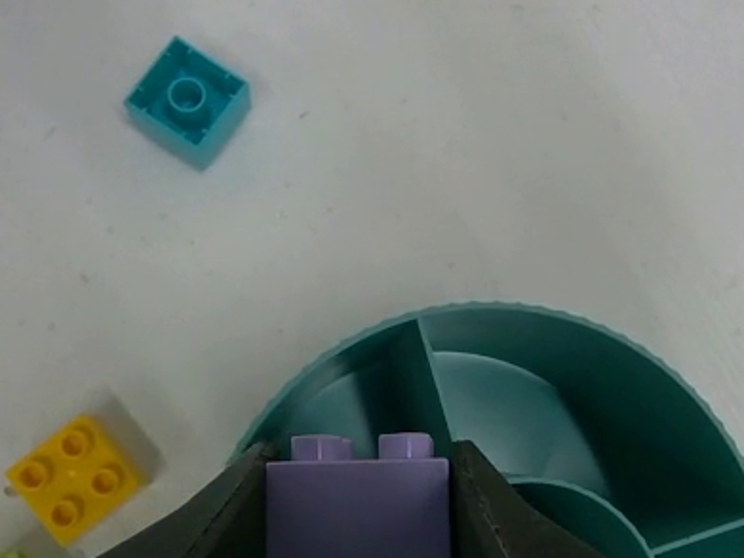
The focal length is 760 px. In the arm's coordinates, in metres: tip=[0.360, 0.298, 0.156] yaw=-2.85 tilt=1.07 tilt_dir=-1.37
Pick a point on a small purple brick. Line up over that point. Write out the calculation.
Small purple brick: pixel (360, 511)
Going straight down, the gripper lands at: (365, 460)
Offset right in the image: about -0.003 m
Offset up in the image: about -0.010 m
Image right, in the arm's axes = (cos(yaw), sin(yaw)) = (cos(-2.85), sin(-2.85)) = (-0.958, -0.287)
Image up, in the arm's axes = (-sin(yaw), cos(yaw)) = (0.287, -0.958)
Move = offset right * image right + offset up * image up = -0.003 * (-0.958, -0.287) + (-0.010) * (0.287, -0.958) = (0.000, 0.010) m
New position = tip + move = (0.360, 0.298) + (0.000, 0.010) = (0.360, 0.308) m
Distance to move = sqrt(0.000^2 + 0.010^2) = 0.010 m
Lined up to begin with (within 0.02 m)? 0.010 < 0.02, so yes
